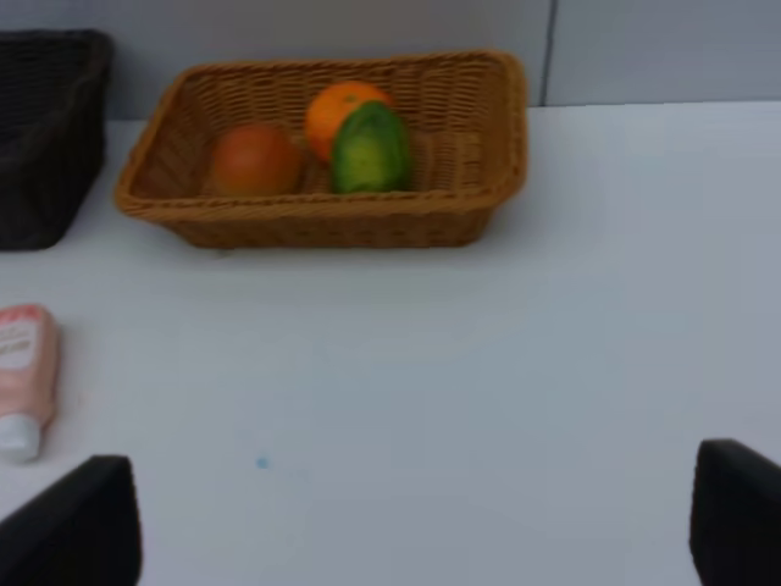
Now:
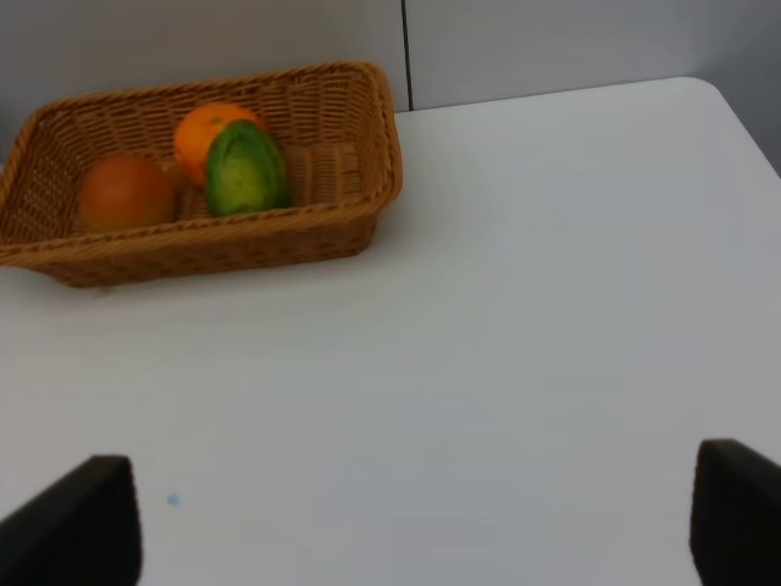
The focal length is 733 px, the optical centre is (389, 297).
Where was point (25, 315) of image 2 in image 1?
[149, 266]
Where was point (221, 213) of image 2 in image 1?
[341, 189]
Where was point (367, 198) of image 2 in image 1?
[488, 190]
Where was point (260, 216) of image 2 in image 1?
[379, 197]
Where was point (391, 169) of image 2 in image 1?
[516, 163]
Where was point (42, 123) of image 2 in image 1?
[186, 86]
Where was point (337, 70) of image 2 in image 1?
[475, 59]
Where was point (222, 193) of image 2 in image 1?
[346, 171]
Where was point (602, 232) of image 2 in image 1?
[733, 254]
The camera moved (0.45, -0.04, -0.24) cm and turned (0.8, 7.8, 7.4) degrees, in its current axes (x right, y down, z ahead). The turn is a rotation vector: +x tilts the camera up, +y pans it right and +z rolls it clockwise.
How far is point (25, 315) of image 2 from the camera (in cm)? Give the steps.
Same point in image 1: (149, 266)
Lens distortion: small
With the camera's turn undone = (149, 266) rotated by (-0.8, -7.8, -7.4) degrees = (31, 314)
Parallax in x = 31 - 25 = 6 px, too small to triangulate
Depth ≈ 54.8 cm
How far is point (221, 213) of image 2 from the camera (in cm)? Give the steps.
Same point in image 1: (341, 189)
Lens distortion: small
With the camera's turn undone = (341, 189) rotated by (-0.8, -7.8, -7.4) degrees = (226, 211)
Parallax in x = 226 - 221 = 5 px, too small to triangulate
Depth ≈ 52.3 cm
